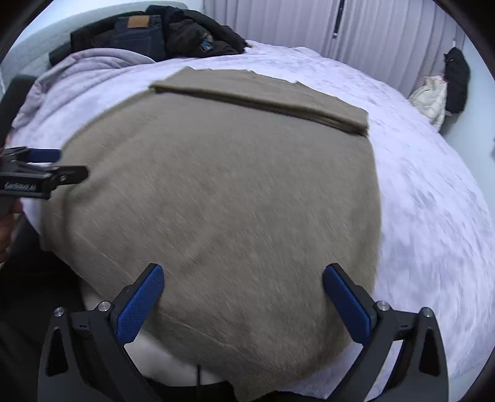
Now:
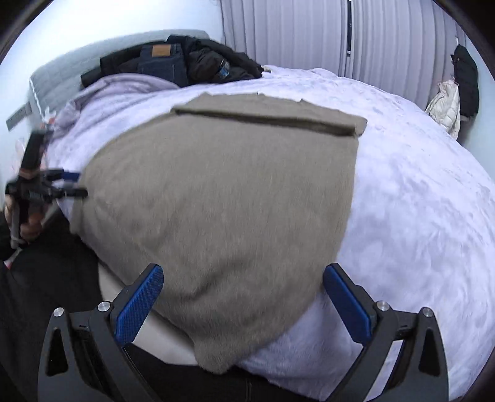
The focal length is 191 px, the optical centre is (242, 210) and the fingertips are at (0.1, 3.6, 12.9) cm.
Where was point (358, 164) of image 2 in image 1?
[379, 174]
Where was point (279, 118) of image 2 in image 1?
[284, 105]
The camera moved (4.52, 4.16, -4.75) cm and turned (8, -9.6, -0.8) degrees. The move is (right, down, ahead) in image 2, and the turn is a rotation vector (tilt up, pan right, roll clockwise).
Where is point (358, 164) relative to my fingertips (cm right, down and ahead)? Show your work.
Same point in image 1: (379, 174)
Lens distortion: too large to triangulate
Depth by eye ≈ 20.8 cm
Right of the camera ≈ 14.9 cm
Down from the camera ≈ -5.9 cm
Offset = (right, down, depth) − fingertips = (14.9, -5.9, 20.8) − (0.1, 3.6, 12.9) = (14.8, -9.5, 7.9) cm
Between the fingers? no
